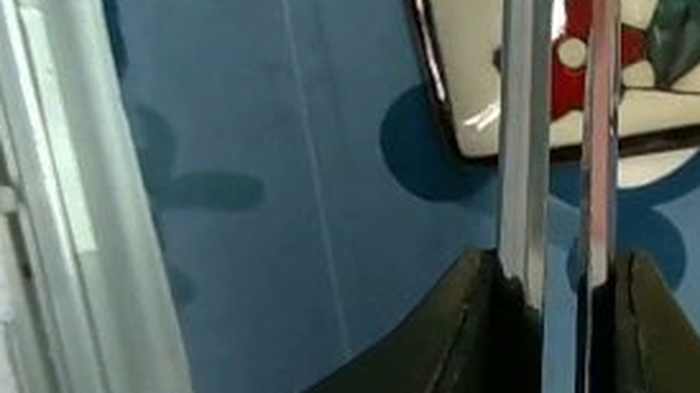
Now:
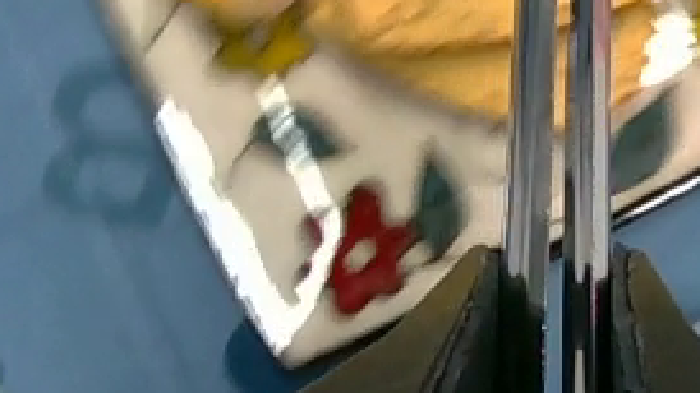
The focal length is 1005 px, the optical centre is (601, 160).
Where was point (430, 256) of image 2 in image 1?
[652, 83]
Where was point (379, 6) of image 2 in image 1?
out of view
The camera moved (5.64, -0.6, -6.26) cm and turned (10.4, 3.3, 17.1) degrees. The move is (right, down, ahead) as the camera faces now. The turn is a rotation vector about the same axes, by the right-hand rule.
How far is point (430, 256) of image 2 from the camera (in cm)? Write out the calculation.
Match in image 1: (652, 83)
Lens distortion: small
Corrected for the turn = (652, 83) rotated by (-10.4, -3.3, -17.1) degrees = (597, 260)
Disparity in x = 597 − 430 = 167 px
Pixels from centre = 597 − 601 = -4 px
Depth = (focal length × move right − pixels from centre × move ahead) / disparity = (1005 × 5.64 − (-4) × (-6.26)) / 167 = (5668.2 − 25.04) / 167 = 5643.16 / 167 = 33.8 cm
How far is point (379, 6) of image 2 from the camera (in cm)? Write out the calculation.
Match in image 1: out of view, so can't triangulate
Depth ≈ 29.4 cm
